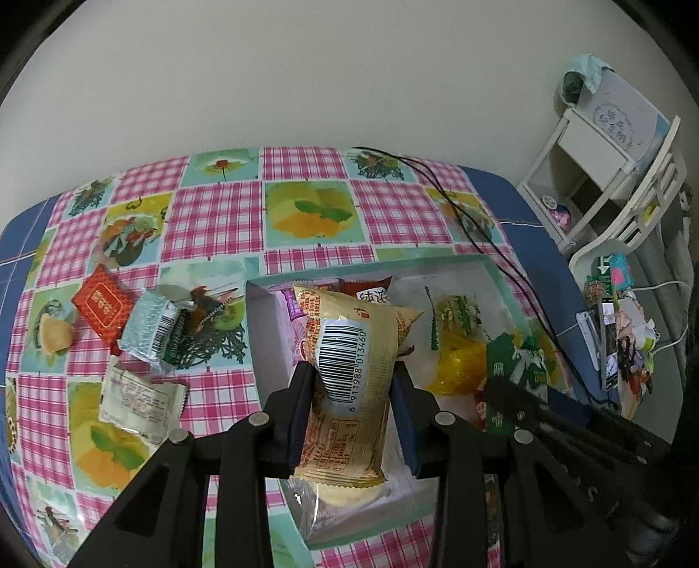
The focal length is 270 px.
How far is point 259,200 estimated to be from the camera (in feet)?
1.015

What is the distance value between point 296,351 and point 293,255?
0.112 m

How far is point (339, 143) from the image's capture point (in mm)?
405

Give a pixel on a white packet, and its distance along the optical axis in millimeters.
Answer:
[140, 396], 164 millimeters

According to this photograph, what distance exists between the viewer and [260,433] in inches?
2.72

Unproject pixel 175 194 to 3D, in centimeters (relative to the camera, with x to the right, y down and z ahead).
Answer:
(-23.6, -14.5, 29.0)

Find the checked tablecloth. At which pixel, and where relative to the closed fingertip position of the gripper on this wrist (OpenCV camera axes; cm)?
(210, 210), offset (-17.0, -14.6, 15.7)

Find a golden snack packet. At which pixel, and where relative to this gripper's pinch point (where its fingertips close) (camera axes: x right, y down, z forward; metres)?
[350, 376], offset (0.001, -0.005, -0.028)

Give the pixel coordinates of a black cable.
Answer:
(472, 219)

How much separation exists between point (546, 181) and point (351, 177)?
66.4cm

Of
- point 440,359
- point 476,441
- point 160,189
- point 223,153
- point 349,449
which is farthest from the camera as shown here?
point 223,153

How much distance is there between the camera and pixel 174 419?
17.7 cm

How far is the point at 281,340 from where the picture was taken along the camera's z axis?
234 millimetres

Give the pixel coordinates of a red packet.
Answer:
(103,302)

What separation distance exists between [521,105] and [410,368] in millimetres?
589

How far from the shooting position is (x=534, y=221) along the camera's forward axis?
46.7 cm

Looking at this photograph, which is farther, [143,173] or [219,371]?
[143,173]

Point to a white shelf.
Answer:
[612,175]

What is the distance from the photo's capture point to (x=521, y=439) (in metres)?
0.061

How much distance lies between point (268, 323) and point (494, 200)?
471 millimetres

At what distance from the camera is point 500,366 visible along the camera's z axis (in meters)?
0.143

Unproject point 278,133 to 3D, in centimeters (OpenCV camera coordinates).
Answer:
(-11.1, -26.7, 36.0)

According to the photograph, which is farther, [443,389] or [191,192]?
[191,192]
